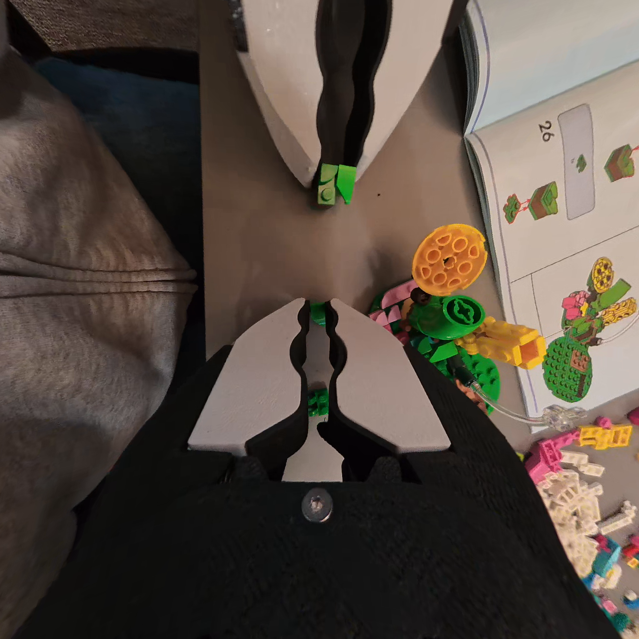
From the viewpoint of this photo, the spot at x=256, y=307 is 148 mm away.
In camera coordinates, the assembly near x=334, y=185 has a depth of 123 mm.
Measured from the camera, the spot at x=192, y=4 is 665 mm away.
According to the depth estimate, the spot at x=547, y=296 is 165 mm from the camera.
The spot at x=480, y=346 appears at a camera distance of 113 mm.
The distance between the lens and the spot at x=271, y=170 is 133 mm.
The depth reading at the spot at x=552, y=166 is 143 mm.
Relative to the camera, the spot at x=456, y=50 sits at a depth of 130 mm.
